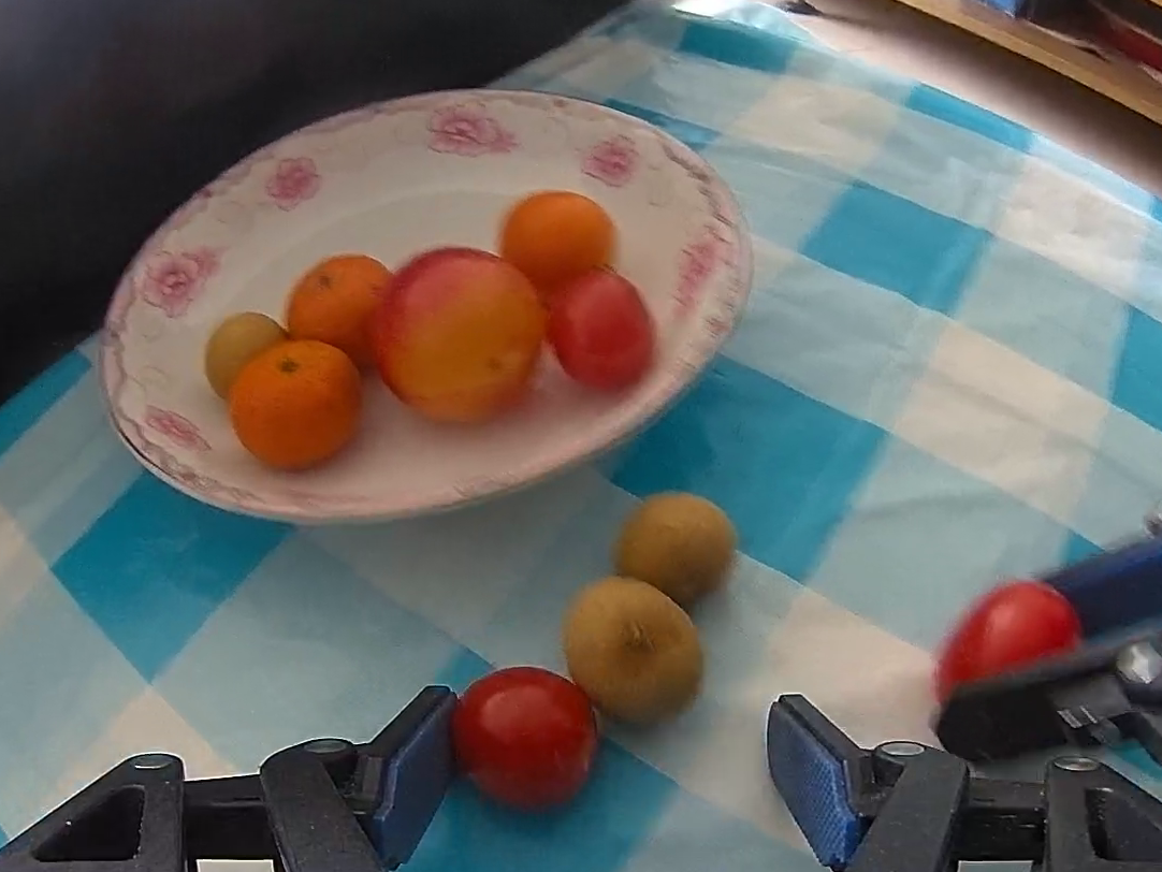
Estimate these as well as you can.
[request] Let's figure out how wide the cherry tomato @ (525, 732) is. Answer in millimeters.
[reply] About 26 mm
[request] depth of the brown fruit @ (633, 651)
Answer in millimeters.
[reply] About 150 mm
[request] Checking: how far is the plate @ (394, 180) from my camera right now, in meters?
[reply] About 0.253 m
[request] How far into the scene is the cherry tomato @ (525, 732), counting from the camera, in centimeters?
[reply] About 13.5 cm
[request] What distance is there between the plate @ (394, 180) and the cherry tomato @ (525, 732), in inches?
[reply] About 8.0 in
